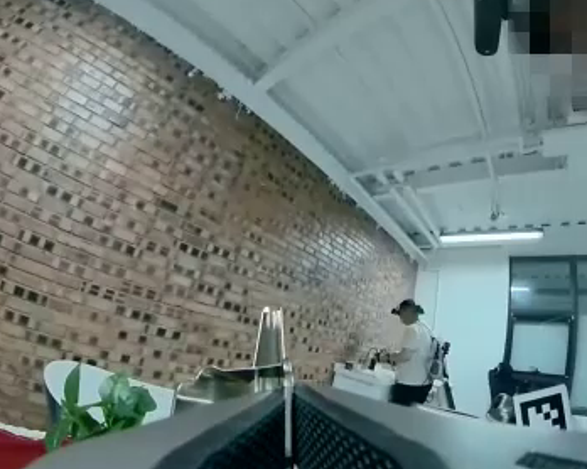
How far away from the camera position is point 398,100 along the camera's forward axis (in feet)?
7.198

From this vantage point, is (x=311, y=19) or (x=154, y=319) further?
(x=311, y=19)

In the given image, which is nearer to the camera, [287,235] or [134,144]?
[134,144]

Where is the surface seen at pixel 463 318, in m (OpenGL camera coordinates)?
(2.933, -1.410, -3.783)

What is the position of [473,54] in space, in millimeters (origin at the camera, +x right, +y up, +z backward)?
(1378, 1426, -1530)

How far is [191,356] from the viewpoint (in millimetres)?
1561

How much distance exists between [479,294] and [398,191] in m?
2.541

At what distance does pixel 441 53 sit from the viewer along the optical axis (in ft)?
5.348

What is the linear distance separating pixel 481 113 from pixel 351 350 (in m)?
2.826

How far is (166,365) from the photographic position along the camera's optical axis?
143.3 cm

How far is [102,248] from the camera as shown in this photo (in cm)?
125.9

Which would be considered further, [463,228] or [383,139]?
[463,228]

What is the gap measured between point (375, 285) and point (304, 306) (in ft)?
4.710

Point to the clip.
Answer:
(270,341)

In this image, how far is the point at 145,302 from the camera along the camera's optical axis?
4.590 feet

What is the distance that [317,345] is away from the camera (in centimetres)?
245.4

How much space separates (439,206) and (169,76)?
3.839 m

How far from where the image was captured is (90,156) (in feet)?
4.073
